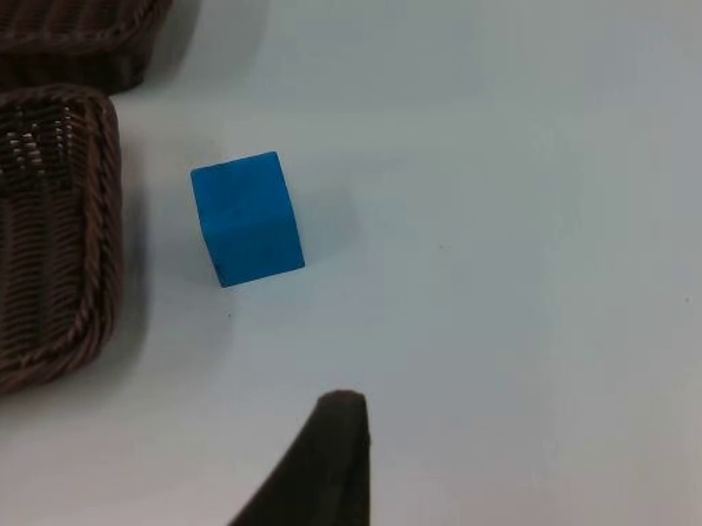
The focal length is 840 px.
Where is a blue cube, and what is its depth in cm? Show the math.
Pixel: (243, 201)
Edge pixels: (232, 161), (261, 277)
Apparent size = sqrt((261 - 232)**2 + (277 - 161)**2) = 120 px
Actual size ~ 6.7 cm
Distance from the camera = focal length * actual size / apparent size = 840 * 6.7 / 120 = 46.9 cm
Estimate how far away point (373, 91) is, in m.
0.576
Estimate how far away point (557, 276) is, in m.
0.471
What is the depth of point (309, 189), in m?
0.520
